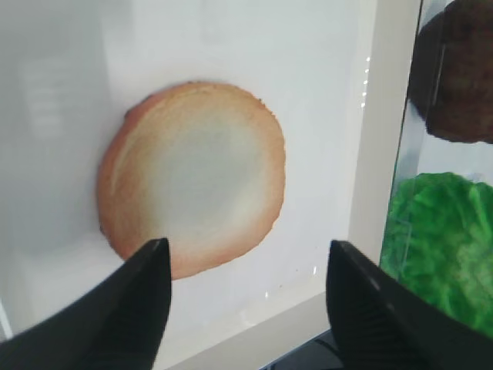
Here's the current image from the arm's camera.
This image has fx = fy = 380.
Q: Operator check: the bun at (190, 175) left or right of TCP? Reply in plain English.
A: I'd say left.
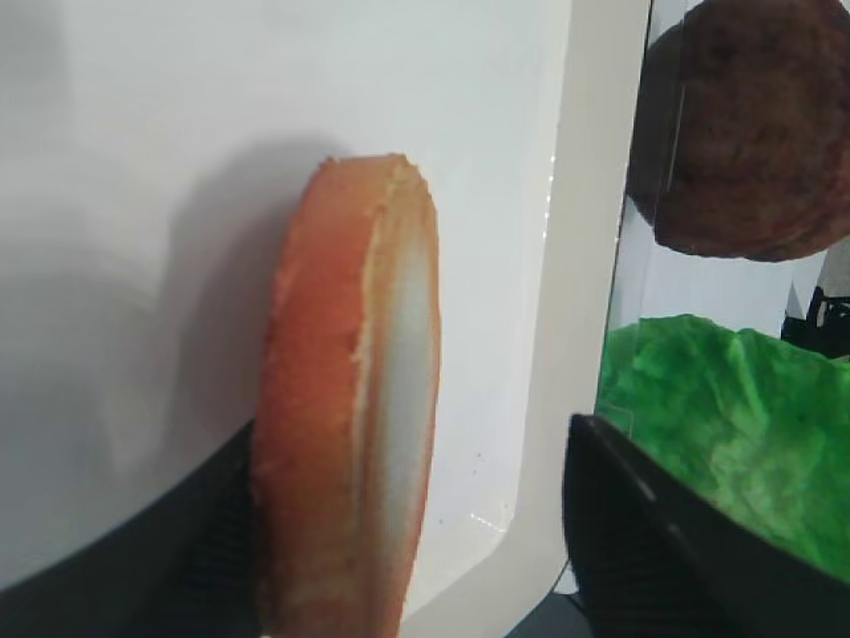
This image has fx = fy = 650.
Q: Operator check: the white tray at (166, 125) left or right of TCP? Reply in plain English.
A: I'd say left.
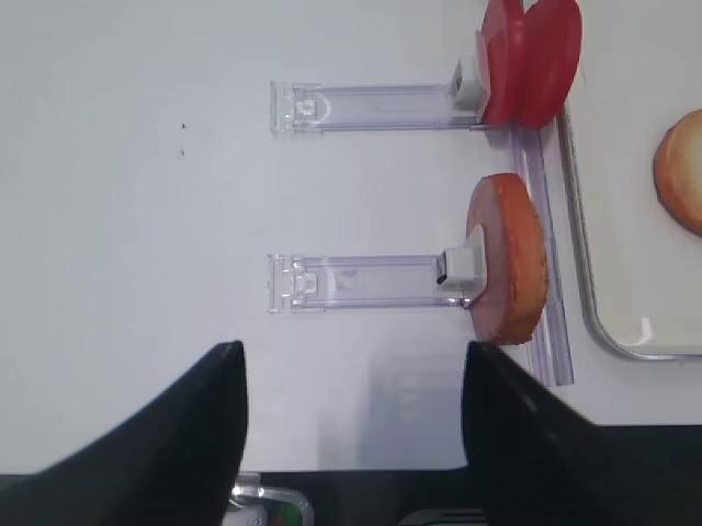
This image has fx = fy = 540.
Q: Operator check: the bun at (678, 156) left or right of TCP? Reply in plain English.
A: I'd say right.
